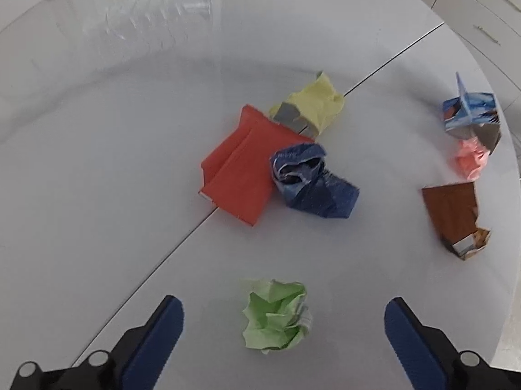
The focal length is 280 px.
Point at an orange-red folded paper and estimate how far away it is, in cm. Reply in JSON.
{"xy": [238, 170], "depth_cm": 16.1}
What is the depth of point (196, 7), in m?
0.21
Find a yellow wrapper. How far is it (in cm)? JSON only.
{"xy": [311, 109], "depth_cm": 18.1}
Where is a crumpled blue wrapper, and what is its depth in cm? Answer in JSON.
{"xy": [313, 182], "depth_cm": 16.1}
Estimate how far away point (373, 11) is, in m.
0.28
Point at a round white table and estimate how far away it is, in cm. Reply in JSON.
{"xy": [60, 216], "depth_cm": 15.5}
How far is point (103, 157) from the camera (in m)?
0.17
